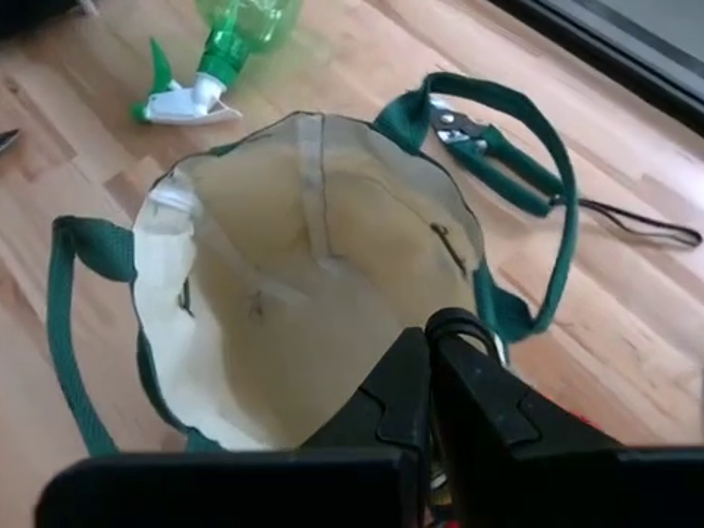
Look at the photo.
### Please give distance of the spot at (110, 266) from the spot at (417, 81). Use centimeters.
34.0

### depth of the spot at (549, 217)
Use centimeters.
36.7

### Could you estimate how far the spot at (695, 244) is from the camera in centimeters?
34.5

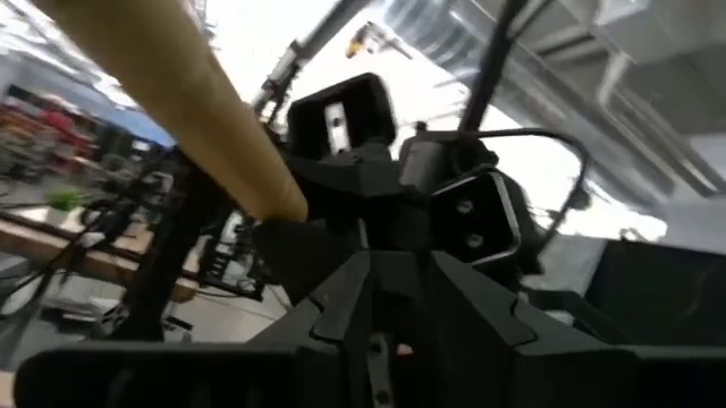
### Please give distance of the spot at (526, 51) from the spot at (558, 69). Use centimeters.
32.2

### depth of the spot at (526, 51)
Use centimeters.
248.0

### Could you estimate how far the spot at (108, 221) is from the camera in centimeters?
131.0

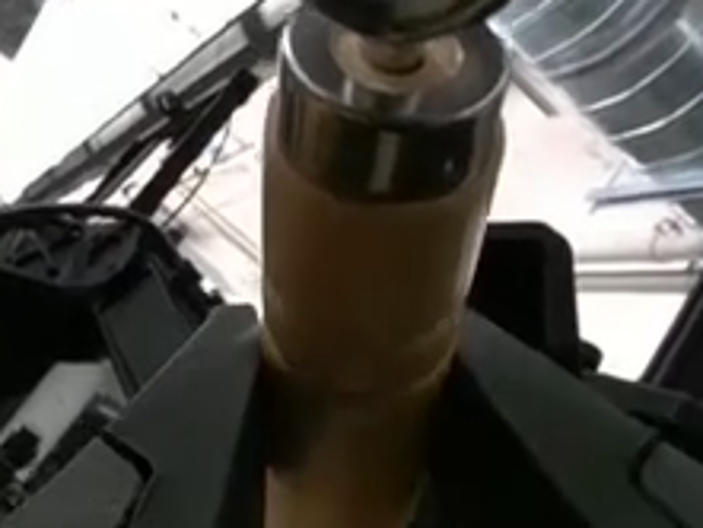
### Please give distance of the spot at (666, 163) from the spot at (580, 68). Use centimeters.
32.9

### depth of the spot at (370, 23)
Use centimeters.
6.8

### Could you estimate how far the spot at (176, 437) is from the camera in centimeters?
7.4

